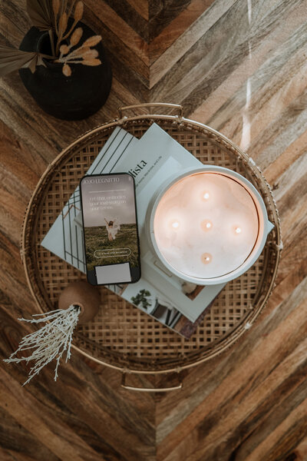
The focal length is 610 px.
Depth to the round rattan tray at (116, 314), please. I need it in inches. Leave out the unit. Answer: 34.4
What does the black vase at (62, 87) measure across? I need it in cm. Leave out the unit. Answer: 14.9
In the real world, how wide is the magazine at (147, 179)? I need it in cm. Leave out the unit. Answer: 24.2
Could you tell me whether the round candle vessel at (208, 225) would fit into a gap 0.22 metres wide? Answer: Yep.
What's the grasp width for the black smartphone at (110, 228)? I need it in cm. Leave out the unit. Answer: 7.0
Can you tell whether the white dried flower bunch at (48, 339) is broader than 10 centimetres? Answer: Nope.
